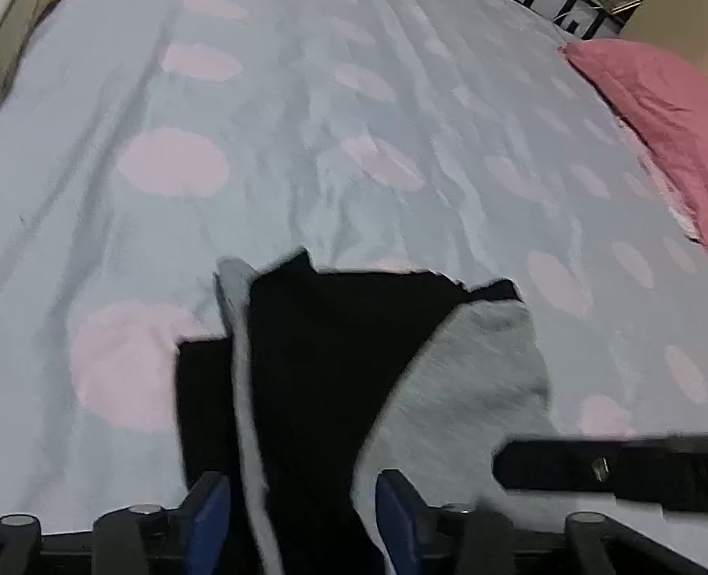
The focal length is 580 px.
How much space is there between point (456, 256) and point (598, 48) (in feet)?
3.600

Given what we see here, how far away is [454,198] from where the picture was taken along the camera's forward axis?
50.8cm

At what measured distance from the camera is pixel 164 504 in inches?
8.53

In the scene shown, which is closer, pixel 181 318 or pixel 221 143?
pixel 181 318

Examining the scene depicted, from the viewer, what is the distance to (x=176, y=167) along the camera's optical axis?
0.355 meters

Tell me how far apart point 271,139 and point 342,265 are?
0.128 meters

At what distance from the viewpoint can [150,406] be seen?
0.243m

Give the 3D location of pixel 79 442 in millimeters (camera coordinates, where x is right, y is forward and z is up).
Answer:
(-114, 216, -64)

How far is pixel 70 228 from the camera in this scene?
28.3cm

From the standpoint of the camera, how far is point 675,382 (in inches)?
19.72

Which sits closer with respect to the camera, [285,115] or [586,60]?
[285,115]

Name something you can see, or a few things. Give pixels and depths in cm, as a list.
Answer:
- bed (303, 58): 56.5 cm

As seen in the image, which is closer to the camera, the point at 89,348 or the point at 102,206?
the point at 89,348

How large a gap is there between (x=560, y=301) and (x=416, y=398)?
269mm

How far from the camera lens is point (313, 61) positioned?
1.875ft

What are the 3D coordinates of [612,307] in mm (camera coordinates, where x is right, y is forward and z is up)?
(253, 527, -16)

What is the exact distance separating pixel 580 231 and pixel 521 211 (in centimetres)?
9.6

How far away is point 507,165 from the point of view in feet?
2.037
